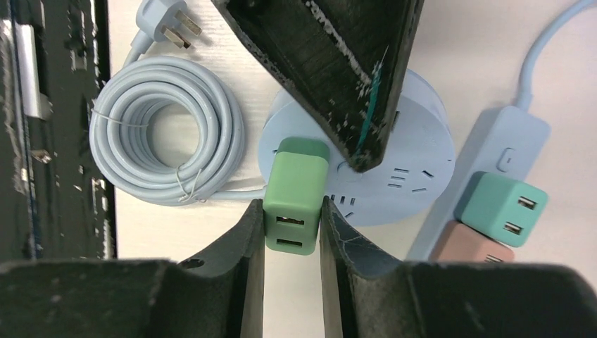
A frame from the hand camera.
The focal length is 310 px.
Which one is more distant from the lens: the spot at (270,308) or the spot at (363,51)? Reply in plain English. Answer: Probably the spot at (270,308).
Which one is more distant from the lens: the spot at (391,216) or the spot at (259,51)? Reply in plain English. Answer: Probably the spot at (391,216).
Which one is more distant from the lens: the spot at (111,210) or the spot at (353,184)? Reply in plain English. Answer: Probably the spot at (111,210).
